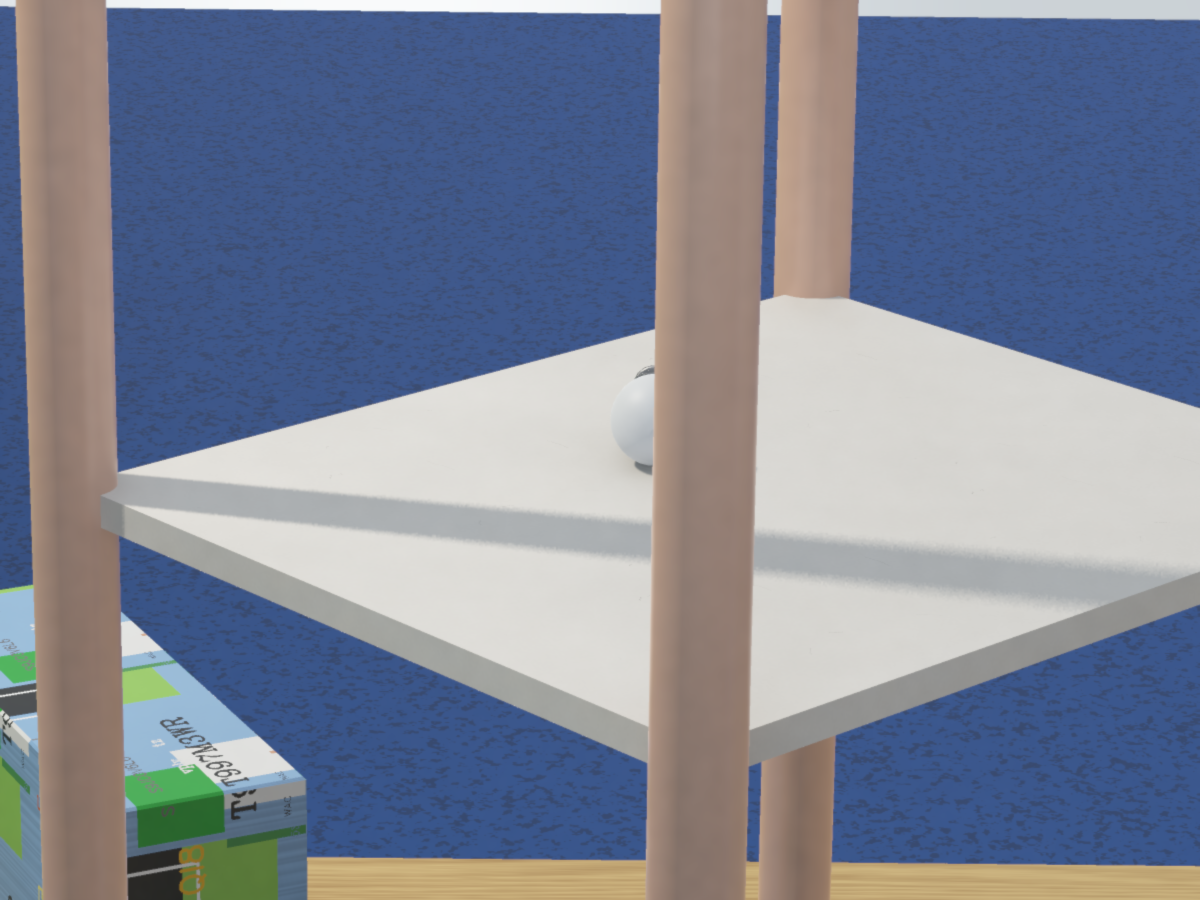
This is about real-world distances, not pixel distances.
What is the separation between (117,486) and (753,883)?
622 millimetres

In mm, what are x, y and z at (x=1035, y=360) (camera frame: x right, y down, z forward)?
(113, -23, 1167)

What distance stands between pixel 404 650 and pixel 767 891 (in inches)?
12.53

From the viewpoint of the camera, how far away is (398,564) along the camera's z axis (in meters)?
1.02

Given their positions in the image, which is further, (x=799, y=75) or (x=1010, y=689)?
(x=1010, y=689)

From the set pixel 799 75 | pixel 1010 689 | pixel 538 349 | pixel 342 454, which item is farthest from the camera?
pixel 538 349

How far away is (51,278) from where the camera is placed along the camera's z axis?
103.9 cm

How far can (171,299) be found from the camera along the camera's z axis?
443.5cm

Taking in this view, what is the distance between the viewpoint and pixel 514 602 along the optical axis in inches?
39.19

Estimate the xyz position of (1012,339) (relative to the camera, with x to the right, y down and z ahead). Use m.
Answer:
(0.400, -0.107, 4.344)

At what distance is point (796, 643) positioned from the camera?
97.4 centimetres

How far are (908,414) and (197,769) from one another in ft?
0.72

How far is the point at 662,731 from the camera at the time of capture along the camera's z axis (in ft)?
2.98

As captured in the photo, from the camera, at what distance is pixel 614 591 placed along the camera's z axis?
1.00m

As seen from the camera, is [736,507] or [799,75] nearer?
[736,507]

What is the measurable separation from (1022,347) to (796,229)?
10.266 ft

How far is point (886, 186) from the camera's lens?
15.952 feet

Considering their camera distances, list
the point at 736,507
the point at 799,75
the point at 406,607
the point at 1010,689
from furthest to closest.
the point at 1010,689 → the point at 799,75 → the point at 406,607 → the point at 736,507

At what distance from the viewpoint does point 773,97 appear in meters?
5.22

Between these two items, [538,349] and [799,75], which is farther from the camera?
[538,349]

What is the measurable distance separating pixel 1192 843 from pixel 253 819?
2.10m

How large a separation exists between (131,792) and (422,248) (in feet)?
11.32

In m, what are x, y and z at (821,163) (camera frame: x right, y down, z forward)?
(0.060, -0.077, 1.205)
